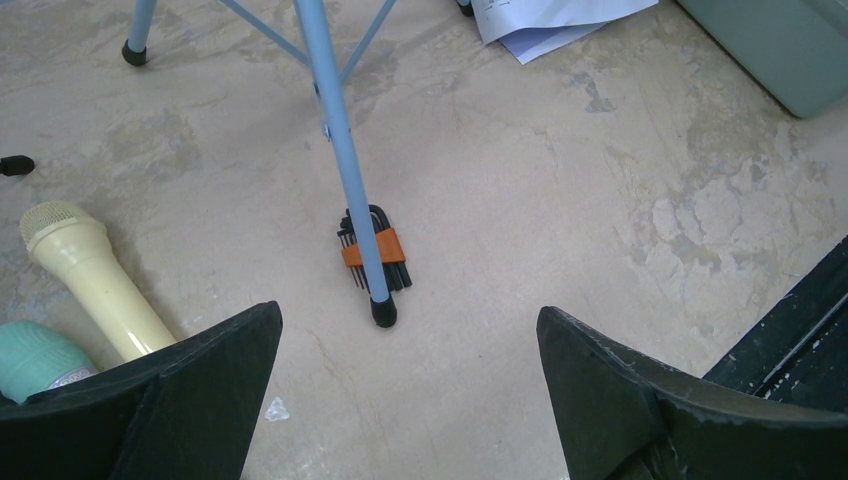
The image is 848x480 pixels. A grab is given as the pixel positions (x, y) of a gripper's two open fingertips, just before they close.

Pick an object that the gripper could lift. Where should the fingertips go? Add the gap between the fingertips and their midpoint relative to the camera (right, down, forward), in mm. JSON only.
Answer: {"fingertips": [[71, 306], [142, 263]], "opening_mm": 57, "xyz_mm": [-252, 33, 335]}

